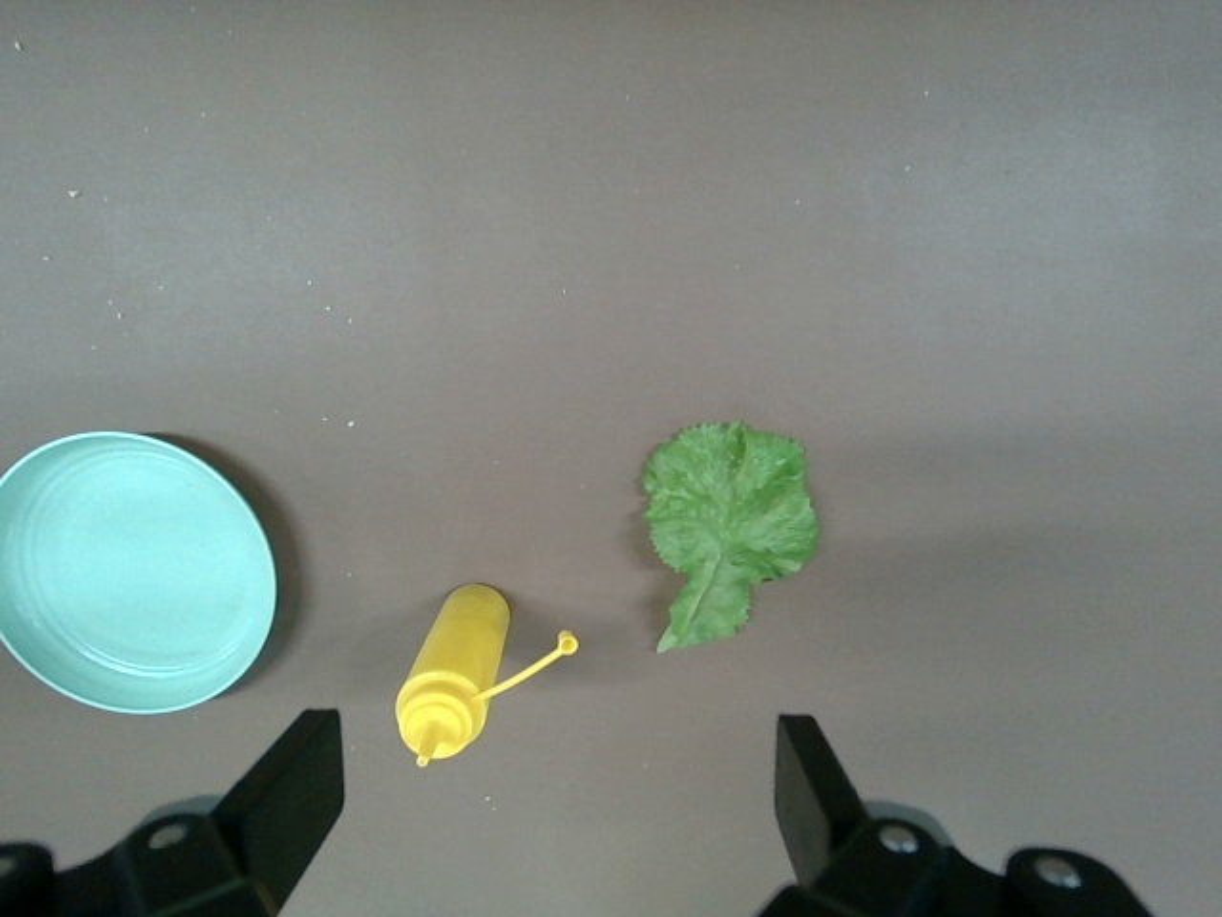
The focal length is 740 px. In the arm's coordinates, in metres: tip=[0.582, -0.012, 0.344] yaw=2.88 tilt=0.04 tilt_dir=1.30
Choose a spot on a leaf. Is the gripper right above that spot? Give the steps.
Leaf: pixel (728, 520)
Spot straight below the gripper: (595, 468)
Offset right in the image ~ 0.089 m
Offset up in the image ~ -0.035 m
Image right, in the arm's axes = (cos(yaw), sin(yaw)) = (cos(2.88), sin(2.88)) = (-0.966, 0.259)
Image up, in the arm's axes = (-sin(yaw), cos(yaw)) = (-0.259, -0.966)
Move = offset right * image right + offset up * image up = 0.089 * (-0.966, 0.259) + (-0.035) * (-0.259, -0.966) = (-0.077, 0.057) m
Target = tip + move = (0.582, -0.012) + (-0.077, 0.057) = (0.505, 0.045) m
Distance to move = sqrt((-0.077)**2 + 0.057**2) = 0.096 m
Lined up (within 0.02 m)? 0.096 >= 0.02, so no
